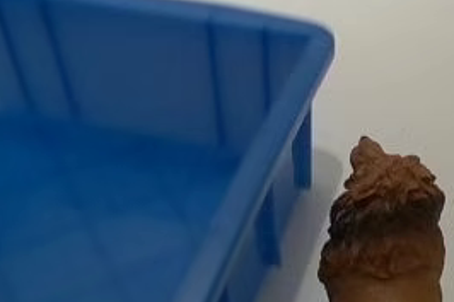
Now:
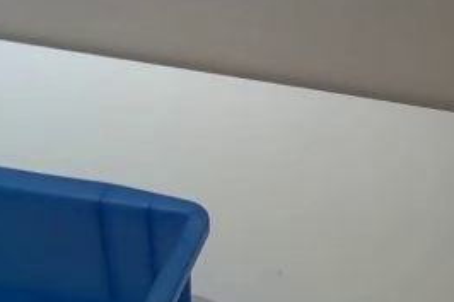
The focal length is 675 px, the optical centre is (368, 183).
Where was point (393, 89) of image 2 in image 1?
out of view
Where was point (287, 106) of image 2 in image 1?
out of view
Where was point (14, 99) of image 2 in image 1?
out of view
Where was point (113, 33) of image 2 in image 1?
out of view
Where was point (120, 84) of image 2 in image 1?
out of view
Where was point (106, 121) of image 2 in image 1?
out of view
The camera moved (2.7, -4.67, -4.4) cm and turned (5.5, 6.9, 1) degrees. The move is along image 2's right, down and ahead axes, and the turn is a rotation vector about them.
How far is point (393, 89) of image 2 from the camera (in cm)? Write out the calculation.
In image 1: out of view, so can't triangulate
Depth ≈ 56.0 cm
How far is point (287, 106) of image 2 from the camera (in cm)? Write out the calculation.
In image 1: out of view, so can't triangulate
Depth ≈ 53.0 cm
